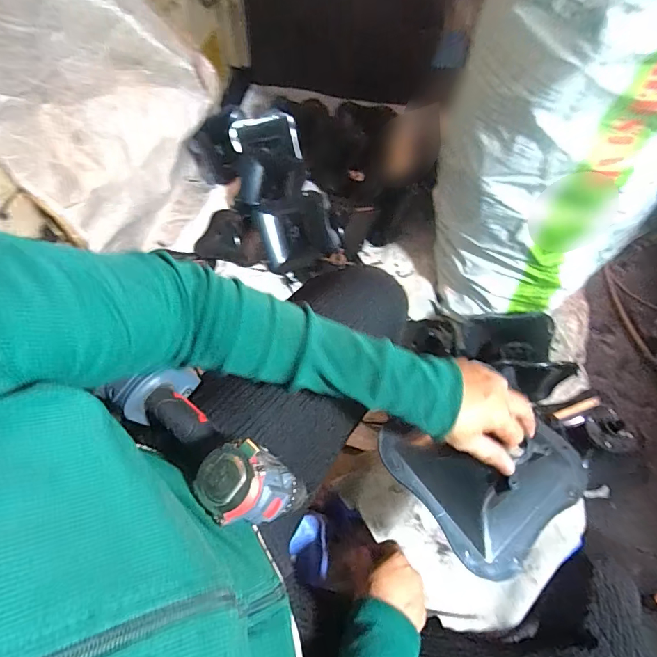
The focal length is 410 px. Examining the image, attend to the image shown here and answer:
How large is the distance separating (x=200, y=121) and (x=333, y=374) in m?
0.99

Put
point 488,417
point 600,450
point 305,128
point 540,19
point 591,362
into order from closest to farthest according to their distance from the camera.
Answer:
point 488,417
point 540,19
point 600,450
point 591,362
point 305,128

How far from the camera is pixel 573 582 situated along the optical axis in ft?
1.81

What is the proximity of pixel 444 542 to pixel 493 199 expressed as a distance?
1.780 ft

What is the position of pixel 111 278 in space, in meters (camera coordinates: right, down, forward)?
(-0.144, -0.033, 0.273)

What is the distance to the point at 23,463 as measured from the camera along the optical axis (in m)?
0.18

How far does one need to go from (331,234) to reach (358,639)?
2.797 feet

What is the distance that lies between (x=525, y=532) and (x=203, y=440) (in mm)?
330

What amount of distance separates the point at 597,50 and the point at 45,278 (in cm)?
60.1

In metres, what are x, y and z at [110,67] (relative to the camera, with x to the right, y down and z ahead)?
(-0.490, -0.587, 0.925)

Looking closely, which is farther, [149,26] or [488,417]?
[149,26]

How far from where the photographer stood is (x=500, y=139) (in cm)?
64.1

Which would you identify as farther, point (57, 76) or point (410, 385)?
point (57, 76)

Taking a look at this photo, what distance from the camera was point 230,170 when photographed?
123.9 cm

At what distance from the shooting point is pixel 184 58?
1082 mm

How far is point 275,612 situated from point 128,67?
1.14 metres

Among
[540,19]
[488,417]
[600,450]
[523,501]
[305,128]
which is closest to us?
[488,417]

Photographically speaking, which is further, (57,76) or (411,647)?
(57,76)

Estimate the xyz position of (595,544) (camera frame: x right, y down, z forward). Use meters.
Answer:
(0.424, 0.344, 0.654)

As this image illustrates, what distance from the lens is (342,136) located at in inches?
46.52

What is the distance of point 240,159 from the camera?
3.991ft

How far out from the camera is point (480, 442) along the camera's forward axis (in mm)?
363

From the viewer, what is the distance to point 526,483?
419mm
